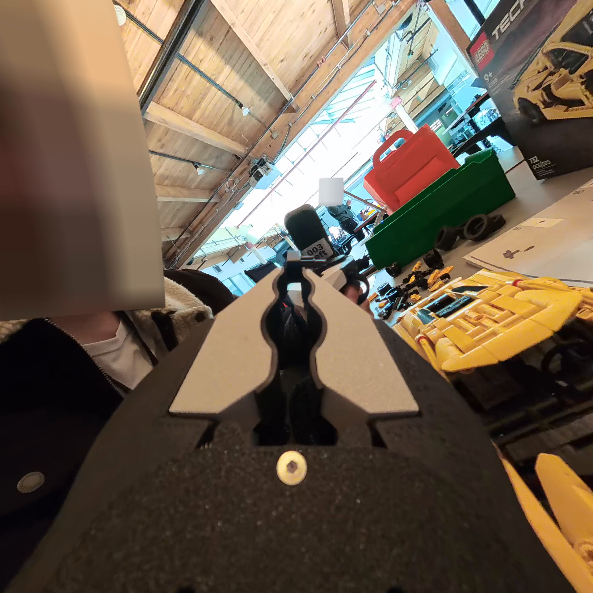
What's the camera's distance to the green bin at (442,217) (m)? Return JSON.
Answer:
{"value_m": 0.515}
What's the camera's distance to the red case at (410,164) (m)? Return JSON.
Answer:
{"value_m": 0.979}
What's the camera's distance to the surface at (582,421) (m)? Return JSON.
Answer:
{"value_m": 0.095}
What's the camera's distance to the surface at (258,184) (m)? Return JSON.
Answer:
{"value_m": 4.963}
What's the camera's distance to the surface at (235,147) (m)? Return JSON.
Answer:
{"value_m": 4.561}
